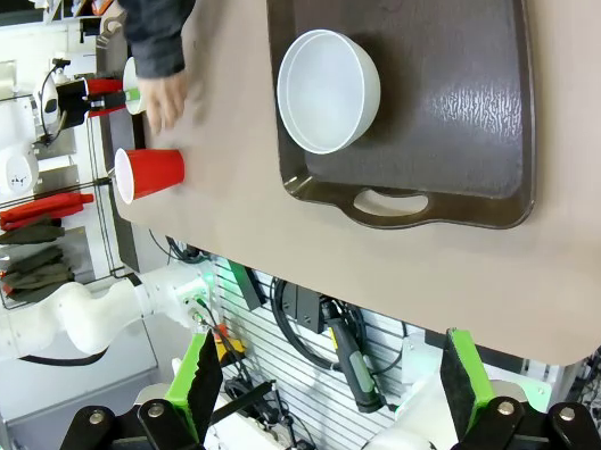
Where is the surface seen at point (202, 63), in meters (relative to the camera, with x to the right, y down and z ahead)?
(-0.156, -0.253, 0.602)

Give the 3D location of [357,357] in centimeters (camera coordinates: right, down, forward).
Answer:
(9.4, 22.2, 66.2)

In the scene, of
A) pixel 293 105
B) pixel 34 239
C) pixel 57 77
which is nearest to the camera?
pixel 293 105

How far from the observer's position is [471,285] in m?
0.35

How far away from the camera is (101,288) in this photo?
4128 mm

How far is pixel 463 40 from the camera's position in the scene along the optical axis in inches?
11.59

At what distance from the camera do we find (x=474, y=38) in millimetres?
287

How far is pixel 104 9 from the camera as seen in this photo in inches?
106.82

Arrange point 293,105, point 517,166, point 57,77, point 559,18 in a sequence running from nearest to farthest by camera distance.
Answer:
point 559,18
point 517,166
point 293,105
point 57,77

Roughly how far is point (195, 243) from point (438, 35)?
1.904 ft

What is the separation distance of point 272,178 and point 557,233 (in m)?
0.35

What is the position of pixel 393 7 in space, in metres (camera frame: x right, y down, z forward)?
(0.082, -0.198, 0.333)

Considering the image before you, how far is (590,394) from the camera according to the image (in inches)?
37.99

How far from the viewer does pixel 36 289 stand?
3.52 meters

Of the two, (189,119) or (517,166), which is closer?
(517,166)

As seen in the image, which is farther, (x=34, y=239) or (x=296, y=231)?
(x=34, y=239)

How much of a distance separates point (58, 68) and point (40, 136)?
133 mm

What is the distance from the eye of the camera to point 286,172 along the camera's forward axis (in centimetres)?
47.0

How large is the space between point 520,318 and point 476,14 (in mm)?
259

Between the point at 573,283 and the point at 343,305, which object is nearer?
the point at 573,283

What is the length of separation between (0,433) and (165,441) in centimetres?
491.8

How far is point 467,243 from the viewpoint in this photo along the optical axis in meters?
0.34

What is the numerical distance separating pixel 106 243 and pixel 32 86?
1819mm
